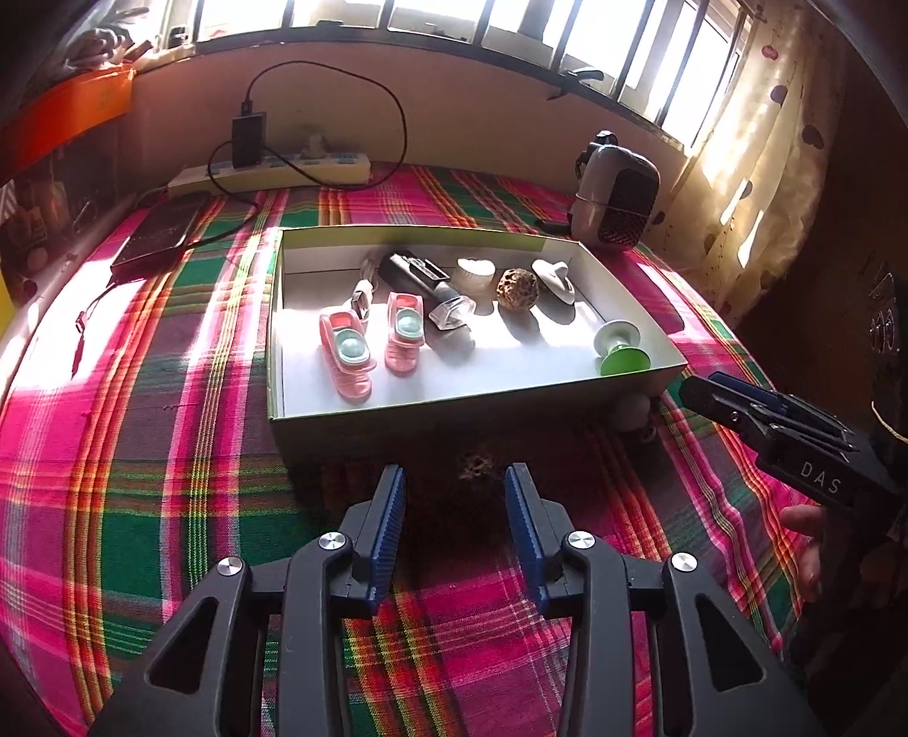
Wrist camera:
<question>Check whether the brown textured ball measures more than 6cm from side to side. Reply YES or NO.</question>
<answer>NO</answer>
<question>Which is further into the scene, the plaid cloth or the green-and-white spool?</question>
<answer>the green-and-white spool</answer>
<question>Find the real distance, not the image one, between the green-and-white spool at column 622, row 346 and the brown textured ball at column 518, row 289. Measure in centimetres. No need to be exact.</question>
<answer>about 8cm</answer>
